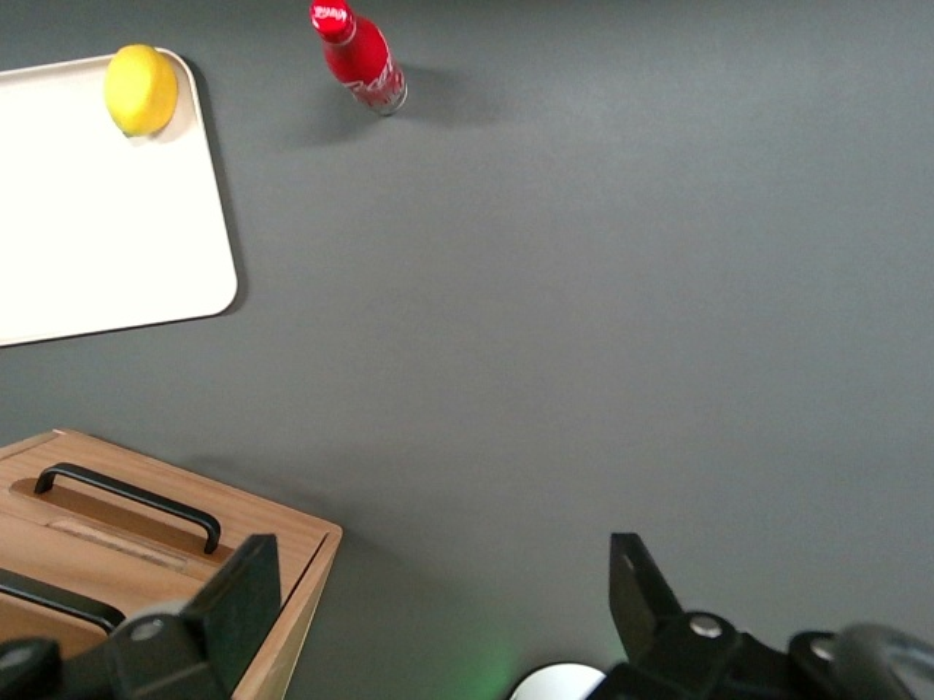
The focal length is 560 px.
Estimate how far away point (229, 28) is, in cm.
54.8
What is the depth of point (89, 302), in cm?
59.1
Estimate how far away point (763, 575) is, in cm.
63.8
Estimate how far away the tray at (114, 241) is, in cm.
55.4
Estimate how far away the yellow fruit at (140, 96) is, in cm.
49.8
